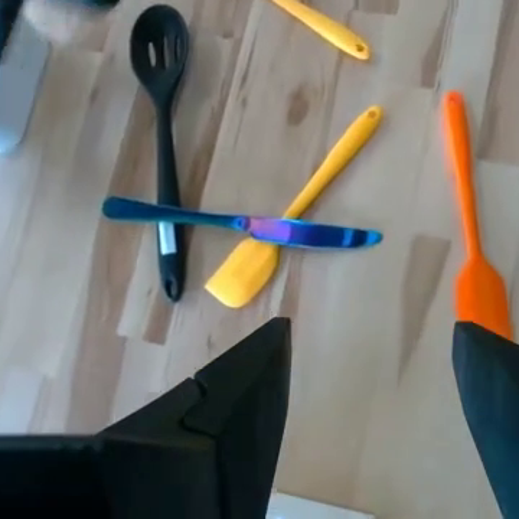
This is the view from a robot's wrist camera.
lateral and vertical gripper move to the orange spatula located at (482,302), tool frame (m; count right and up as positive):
(0.109, -0.095)
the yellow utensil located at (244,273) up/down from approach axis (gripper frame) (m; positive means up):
-0.083
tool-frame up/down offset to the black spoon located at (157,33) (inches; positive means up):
4.2
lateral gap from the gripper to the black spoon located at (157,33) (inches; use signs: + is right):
-6.5
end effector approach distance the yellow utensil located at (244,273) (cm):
26.1
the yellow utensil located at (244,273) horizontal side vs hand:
left
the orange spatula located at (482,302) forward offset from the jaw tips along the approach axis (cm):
23.2
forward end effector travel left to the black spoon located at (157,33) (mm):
368
